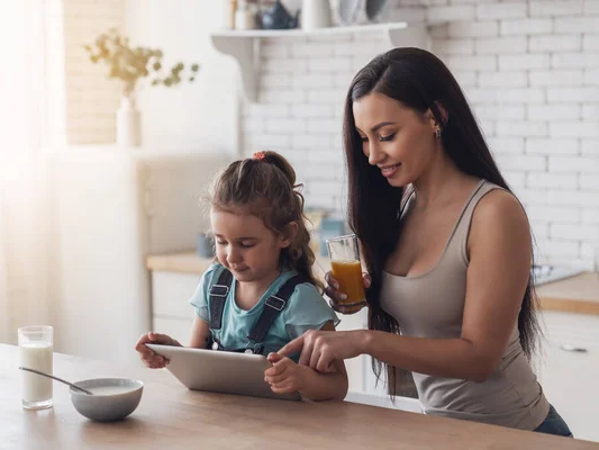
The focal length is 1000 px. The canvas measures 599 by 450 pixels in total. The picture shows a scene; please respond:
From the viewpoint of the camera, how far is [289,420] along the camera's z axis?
80.1 inches

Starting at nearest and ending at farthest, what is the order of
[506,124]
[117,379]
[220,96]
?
1. [117,379]
2. [506,124]
3. [220,96]

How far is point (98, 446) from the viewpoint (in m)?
1.90

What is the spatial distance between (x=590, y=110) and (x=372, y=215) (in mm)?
1725

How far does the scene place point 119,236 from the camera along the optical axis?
4.44m

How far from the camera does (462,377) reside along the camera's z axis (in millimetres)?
2210

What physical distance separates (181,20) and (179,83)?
1.06 ft

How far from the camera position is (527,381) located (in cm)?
234

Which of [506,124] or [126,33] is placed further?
[126,33]

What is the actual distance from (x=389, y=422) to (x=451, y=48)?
2468 mm

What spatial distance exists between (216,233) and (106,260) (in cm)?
230

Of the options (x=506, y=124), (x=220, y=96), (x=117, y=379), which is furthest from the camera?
(x=220, y=96)

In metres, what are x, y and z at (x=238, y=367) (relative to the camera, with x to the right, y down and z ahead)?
(-0.13, 0.30, 2.11)

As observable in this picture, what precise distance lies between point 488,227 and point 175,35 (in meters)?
3.09

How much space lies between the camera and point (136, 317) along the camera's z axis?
14.6 feet

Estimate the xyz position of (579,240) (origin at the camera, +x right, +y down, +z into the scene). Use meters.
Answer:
(1.12, 0.06, 3.96)

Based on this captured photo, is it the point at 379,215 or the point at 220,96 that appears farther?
the point at 220,96

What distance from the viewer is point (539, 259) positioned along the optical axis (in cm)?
408

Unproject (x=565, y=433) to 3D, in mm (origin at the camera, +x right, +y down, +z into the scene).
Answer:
(623, 487, 2322)

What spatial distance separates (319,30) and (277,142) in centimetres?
72

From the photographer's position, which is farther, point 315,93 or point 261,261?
point 315,93

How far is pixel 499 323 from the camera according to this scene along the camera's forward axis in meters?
2.19

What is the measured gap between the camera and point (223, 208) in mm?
2302
